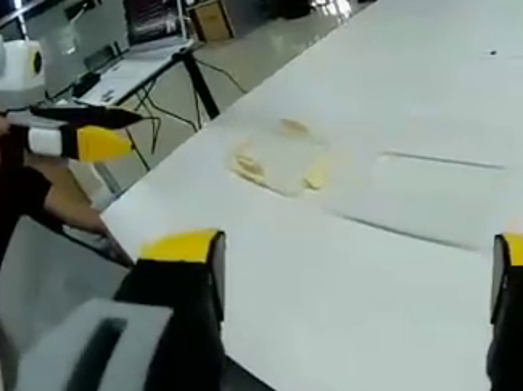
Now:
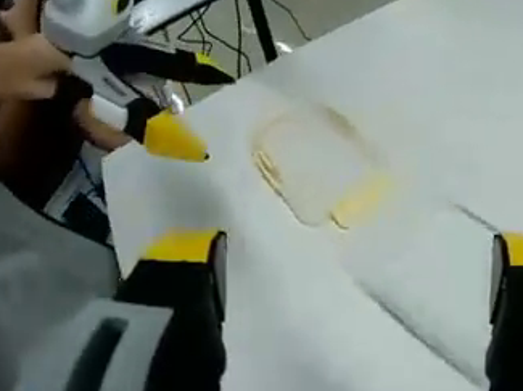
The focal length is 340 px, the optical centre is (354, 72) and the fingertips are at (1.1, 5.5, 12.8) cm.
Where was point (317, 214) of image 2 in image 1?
[296, 187]
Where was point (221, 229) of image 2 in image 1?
[219, 228]
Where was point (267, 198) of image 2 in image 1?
[252, 190]
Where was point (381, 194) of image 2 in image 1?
[339, 161]
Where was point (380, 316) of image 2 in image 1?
[370, 231]
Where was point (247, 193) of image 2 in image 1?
[233, 192]
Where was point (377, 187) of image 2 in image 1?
[334, 158]
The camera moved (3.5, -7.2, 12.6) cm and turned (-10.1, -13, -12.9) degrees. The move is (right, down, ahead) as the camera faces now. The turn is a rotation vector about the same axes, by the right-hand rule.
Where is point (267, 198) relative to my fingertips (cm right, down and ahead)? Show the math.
In image 1: (252, 190)
Lens distortion: large, but it has little effect on this depth
Without the rotation = (252, 190) rotated by (10.1, 13, 12.9) degrees = (319, 108)
Shift in y = 108 - 198 = -90 px
Pixels from centre = 108 - 72 = 36 px
Depth = (focal length * move down - pixels from centre * move ahead) / shift = (340 * (-7.2) - 36 * 12.6) / (-90) = (-2448 - 453.6) / (-90) = -2901.6 / (-90) = 32.2 cm
Right of the camera ~ -8.8 cm
Down from the camera ~ 12.9 cm
From the fingertips = (right, down, depth) - fingertips = (-8.8, 12.9, 32.2) - (1.1, 5.5, 12.8) = (-9.9, 7.4, 19.4) cm
Is that point where the fingertips would close? no
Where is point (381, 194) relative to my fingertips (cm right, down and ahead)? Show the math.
In image 1: (339, 161)
Lens distortion: small
Without the rotation = (339, 161) rotated by (10.1, 13, 12.9) degrees = (403, 103)
Shift in y = 103 - 194 = -91 px
Pixels from centre = 103 - 72 = 31 px
Depth = (focal length * move down - pixels from centre * move ahead) / shift = (340 * (-7.2) - 31 * 12.6) / (-91) = (-2448 - 390.6) / (-91) = -2838.6 / (-91) = 31.2 cm
Right of the camera ~ 2.6 cm
Down from the camera ~ 11.8 cm
From the fingertips = (right, down, depth) - fingertips = (2.6, 11.8, 31.2) - (1.1, 5.5, 12.8) = (1.5, 6.3, 18.4) cm
Is that point where the fingertips would close? no
